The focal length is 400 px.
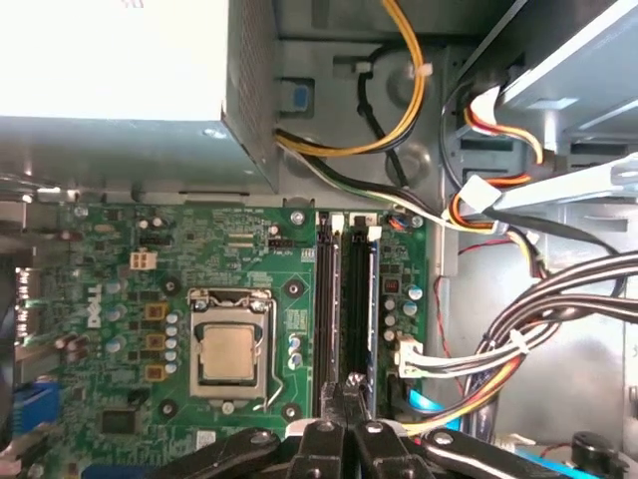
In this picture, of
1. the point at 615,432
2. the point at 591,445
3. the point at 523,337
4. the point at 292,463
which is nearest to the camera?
the point at 292,463

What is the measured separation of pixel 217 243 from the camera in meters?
0.241

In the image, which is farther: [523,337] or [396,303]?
[396,303]

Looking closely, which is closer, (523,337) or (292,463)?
(292,463)

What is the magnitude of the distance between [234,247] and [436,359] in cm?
13.1

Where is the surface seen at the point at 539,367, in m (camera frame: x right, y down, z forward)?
(0.149, 0.083, 0.263)

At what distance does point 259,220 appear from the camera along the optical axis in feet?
0.794

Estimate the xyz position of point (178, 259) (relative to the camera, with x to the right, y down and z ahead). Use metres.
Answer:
(-0.085, 0.009, 0.241)

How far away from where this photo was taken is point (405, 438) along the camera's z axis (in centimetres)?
10.6

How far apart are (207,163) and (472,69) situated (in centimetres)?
16.2

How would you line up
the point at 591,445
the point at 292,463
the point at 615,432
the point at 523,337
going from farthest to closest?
the point at 615,432 > the point at 591,445 > the point at 523,337 > the point at 292,463

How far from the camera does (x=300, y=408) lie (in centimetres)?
24.1

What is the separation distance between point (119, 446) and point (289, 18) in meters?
0.276

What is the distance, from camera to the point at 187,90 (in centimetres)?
9.9

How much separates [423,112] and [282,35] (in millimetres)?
102

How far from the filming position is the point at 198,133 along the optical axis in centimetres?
11.3

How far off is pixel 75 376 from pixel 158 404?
54 mm

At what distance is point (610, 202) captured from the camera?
0.208 m

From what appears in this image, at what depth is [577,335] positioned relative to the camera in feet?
0.862

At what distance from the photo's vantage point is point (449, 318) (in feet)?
0.844

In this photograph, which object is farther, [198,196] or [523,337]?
[198,196]

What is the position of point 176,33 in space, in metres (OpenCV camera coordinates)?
(-0.036, -0.054, 0.099)

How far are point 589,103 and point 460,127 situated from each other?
7.0 centimetres
